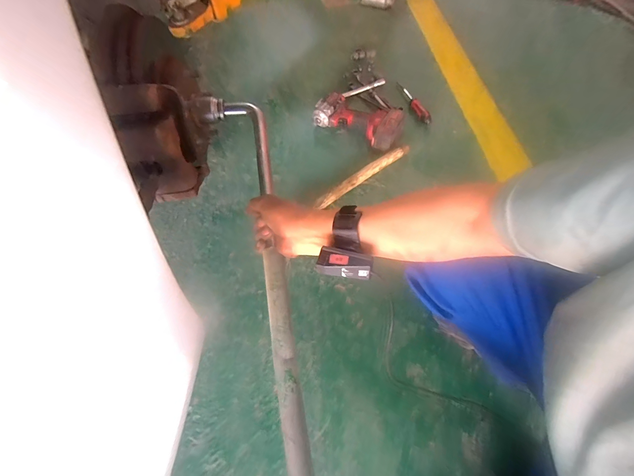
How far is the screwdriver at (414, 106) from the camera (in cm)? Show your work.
Opposite edges: (397, 83), (430, 123)
Physical span parallel to the image plane ≈ 17.3 cm
Span in pixels = √((430 - 397)² + (123 - 83)²) = 52 px
Focal length ≈ 290 px
Depth = focal length · physical span / span in pixels = 290 · 17.3 / 52 = 96.5 cm
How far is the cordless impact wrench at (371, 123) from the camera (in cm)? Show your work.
Opposite edges: (314, 110), (401, 132)
Physical span parallel to the image plane ≈ 28.1 cm
Span in pixels = √((401 - 314)² + (132 - 110)²) = 90 px
Depth = focal length · physical span / span in pixels = 290 · 28.1 / 90 = 90.5 cm
